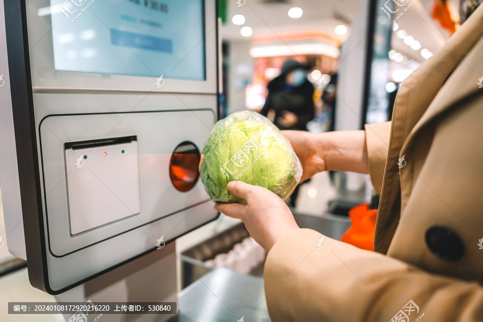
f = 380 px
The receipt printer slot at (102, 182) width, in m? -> 0.121 metres
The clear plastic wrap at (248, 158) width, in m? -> 0.171 metres
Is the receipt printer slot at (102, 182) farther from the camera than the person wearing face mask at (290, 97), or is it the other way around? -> the person wearing face mask
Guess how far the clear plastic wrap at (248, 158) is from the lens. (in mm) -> 686 millimetres
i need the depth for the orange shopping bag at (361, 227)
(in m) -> 1.133 metres
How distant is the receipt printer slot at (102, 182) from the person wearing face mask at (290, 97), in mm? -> 1996 millimetres
